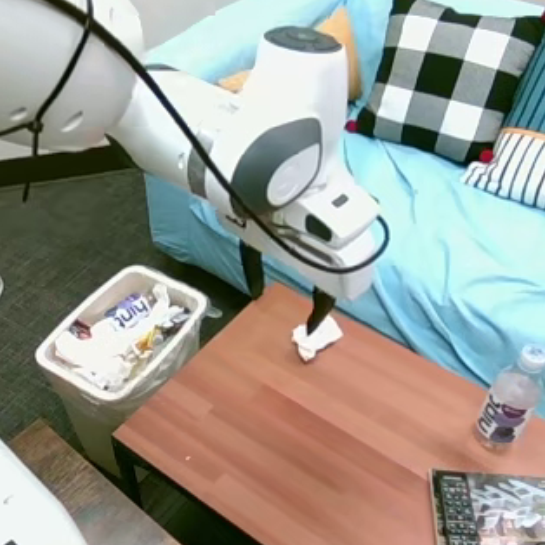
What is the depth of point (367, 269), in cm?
68.9
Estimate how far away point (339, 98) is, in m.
0.594
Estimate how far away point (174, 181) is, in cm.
60.0
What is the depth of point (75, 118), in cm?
36.2
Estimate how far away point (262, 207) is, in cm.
56.8
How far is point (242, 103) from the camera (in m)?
0.554
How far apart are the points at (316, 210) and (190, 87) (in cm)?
16.6
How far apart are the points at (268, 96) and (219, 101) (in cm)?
4.2
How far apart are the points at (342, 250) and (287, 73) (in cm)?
18.1
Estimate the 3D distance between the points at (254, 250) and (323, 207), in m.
0.156
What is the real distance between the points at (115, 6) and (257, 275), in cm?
48.9
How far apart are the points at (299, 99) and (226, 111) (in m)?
0.062
